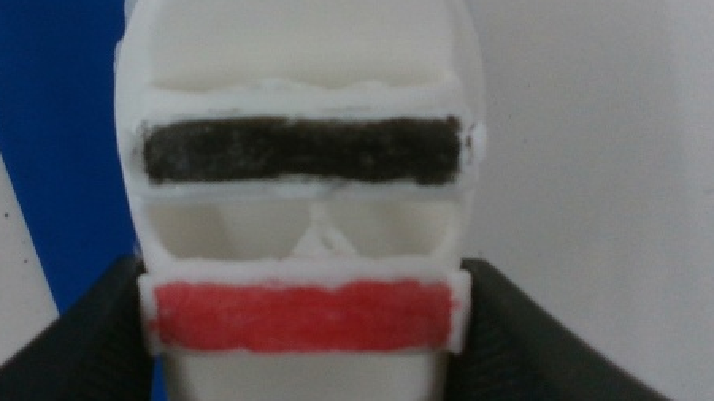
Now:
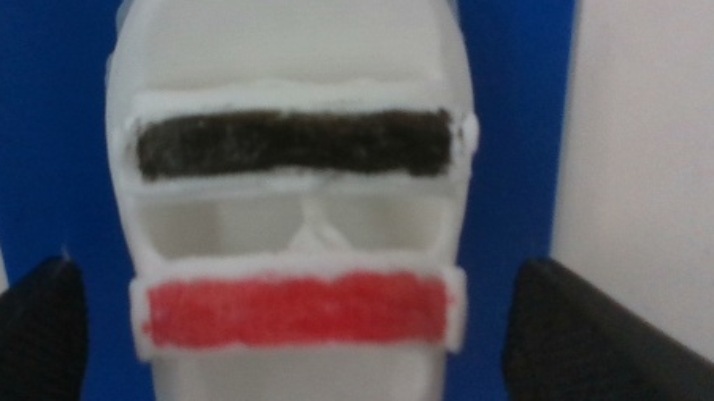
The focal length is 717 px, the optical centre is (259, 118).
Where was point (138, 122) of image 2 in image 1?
moved
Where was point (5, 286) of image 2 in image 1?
[33, 236]
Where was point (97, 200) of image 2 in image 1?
[88, 160]
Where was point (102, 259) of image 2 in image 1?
[98, 203]
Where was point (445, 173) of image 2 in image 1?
moved
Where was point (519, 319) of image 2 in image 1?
on the gripper
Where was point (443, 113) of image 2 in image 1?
moved
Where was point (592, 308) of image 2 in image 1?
on the gripper
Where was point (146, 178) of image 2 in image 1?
moved
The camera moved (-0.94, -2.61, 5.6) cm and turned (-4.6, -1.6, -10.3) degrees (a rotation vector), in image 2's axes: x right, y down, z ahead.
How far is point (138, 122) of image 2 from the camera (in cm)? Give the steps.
Same point in image 1: it moved, so can't triangulate
Depth ~ 9.6 cm
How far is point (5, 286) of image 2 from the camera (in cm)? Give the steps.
Same point in image 1: (33, 236)
Lens distortion: small
Without the rotation = (33, 236) rotated by (4.6, 1.6, 10.3) degrees = (44, 137)
Parallax in y = 137 - 286 = -149 px
Pixels from centre = 137 - 118 = 19 px
Depth = (focal length * move down - pixels from centre * move ahead) / parallax = (717 * (-2.61) - 19 * 5.6) / (-149) = (-1871.37 - 106.4) / (-149) = -1977.77 / (-149) = 13.3 cm
